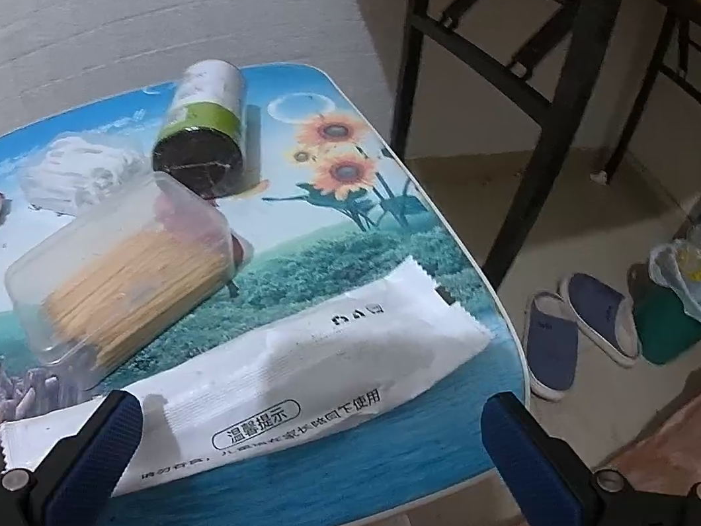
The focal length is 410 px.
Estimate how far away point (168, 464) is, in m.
0.116
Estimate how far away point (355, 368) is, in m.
0.133
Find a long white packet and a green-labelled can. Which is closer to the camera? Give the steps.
Long white packet: pixel (318, 371), depth ≈ 13.2 cm
Green-labelled can: pixel (201, 138), depth ≈ 18.2 cm
Depths: 13.2 < 18.2
Closer to the camera: long white packet
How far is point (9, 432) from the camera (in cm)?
10.9
